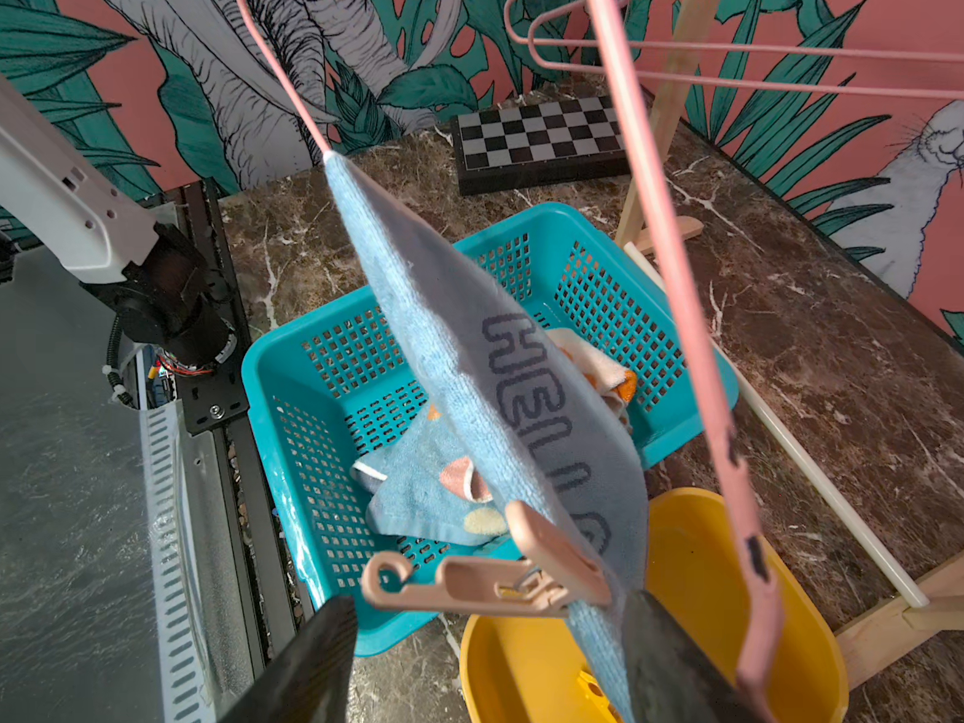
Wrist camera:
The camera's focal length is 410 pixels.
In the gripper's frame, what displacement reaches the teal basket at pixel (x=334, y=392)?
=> left by 157 millimeters, then down by 116 millimeters, then forward by 315 millimeters
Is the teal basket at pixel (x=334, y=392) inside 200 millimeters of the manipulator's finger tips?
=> no
